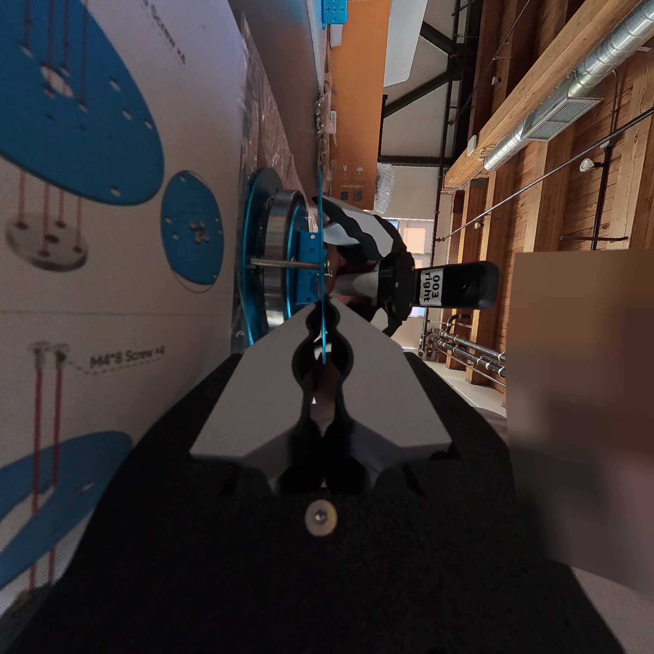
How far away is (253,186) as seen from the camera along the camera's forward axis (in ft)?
0.429

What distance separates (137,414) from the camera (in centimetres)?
6.7

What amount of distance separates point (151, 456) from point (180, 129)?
86 mm

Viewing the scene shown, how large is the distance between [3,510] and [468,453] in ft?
0.279

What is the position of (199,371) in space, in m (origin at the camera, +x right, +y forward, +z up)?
(-0.044, 0.095, -0.015)

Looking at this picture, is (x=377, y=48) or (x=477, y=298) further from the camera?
(x=377, y=48)

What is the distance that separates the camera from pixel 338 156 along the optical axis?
48.2cm

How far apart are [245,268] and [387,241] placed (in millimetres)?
180

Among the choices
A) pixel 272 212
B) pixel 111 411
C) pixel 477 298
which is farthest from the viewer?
pixel 477 298

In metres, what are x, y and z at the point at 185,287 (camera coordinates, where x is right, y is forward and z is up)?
(-0.043, 0.084, 0.012)

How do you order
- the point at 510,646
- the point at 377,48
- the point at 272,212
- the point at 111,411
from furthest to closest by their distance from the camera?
the point at 377,48, the point at 272,212, the point at 111,411, the point at 510,646

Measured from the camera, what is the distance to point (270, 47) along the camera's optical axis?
149 millimetres

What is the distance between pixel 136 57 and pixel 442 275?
0.906ft

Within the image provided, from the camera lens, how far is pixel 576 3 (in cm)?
318.4

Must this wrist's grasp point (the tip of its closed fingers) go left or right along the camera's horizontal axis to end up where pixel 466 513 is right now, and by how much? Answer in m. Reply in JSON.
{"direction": "right", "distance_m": 0.027}

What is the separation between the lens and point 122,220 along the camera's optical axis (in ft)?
0.193

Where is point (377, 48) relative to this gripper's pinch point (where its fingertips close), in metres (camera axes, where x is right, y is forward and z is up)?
(0.078, 0.271, 0.416)

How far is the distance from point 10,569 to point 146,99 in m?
0.093

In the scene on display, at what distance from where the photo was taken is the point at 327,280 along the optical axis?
307mm

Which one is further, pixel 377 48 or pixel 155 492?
pixel 377 48

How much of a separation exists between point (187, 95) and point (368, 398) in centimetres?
10.1

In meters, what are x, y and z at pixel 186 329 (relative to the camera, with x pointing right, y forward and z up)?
(-0.044, 0.086, -0.001)

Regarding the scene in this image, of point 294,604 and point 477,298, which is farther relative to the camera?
point 477,298

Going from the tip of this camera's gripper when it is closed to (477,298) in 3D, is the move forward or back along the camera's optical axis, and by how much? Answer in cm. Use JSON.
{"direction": "forward", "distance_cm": 10.0}

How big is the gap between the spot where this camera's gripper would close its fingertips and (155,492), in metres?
0.113

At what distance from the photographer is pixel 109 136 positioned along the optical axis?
0.178 ft

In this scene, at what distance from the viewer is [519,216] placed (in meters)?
4.359
